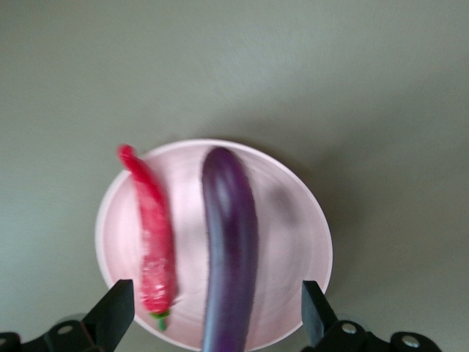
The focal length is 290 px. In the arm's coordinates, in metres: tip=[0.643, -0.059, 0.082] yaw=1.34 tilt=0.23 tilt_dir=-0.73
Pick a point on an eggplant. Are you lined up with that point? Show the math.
Eggplant: at (229, 250)
Where the gripper would land: (229, 247)
Gap right in the picture ≈ 0.000 m
Gap up in the picture ≈ -0.002 m
Picture right, in the arm's axes = (cos(yaw), sin(yaw)) = (cos(1.34), sin(1.34)) = (0.229, 0.973)
Picture up, in the arm's axes = (-sin(yaw), cos(yaw)) = (-0.973, 0.229)
Move = gap right * picture right + gap up * picture up = 0.000 * (0.229, 0.973) + (-0.002) * (-0.973, 0.229) = (0.002, 0.000) m
Target = tip + move = (0.643, -0.059) + (0.002, 0.000) = (0.645, -0.059) m
Distance to move = sqrt(0.002^2 + 0.000^2) = 0.002 m
Lined up (within 0.02 m)? 0.002 < 0.02, so yes
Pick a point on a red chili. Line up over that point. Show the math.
Red chili: at (152, 243)
Where the gripper would land: (229, 247)
Gap right in the picture ≈ -0.067 m
Gap up in the picture ≈ -0.011 m
Picture right, in the arm's axes = (cos(yaw), sin(yaw)) = (cos(1.34), sin(1.34)) = (0.229, 0.973)
Picture up, in the arm's axes = (-sin(yaw), cos(yaw)) = (-0.973, 0.229)
Move = gap right * picture right + gap up * picture up = -0.067 * (0.229, 0.973) + (-0.011) * (-0.973, 0.229) = (-0.005, -0.068) m
Target = tip + move = (0.643, -0.059) + (-0.005, -0.068) = (0.638, -0.127) m
Distance to move = sqrt((-0.005)^2 + (-0.068)^2) = 0.068 m
Lined up already (within 0.02 m)? 0.068 >= 0.02, so no
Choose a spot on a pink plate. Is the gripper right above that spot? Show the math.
Pink plate: at (293, 220)
Where the gripper would land: (229, 247)
Gap right in the picture ≈ 0.049 m
Gap up in the picture ≈ 0.005 m
Picture right, in the arm's axes = (cos(yaw), sin(yaw)) = (cos(1.34), sin(1.34)) = (0.229, 0.973)
Picture up, in the arm's axes = (-sin(yaw), cos(yaw)) = (-0.973, 0.229)
Move = gap right * picture right + gap up * picture up = 0.049 * (0.229, 0.973) + 0.005 * (-0.973, 0.229) = (0.006, 0.049) m
Target = tip + move = (0.643, -0.059) + (0.006, 0.049) = (0.649, -0.010) m
Distance to move = sqrt(0.006^2 + 0.049^2) = 0.049 m
Lined up (within 0.02 m)? 0.049 >= 0.02, so no
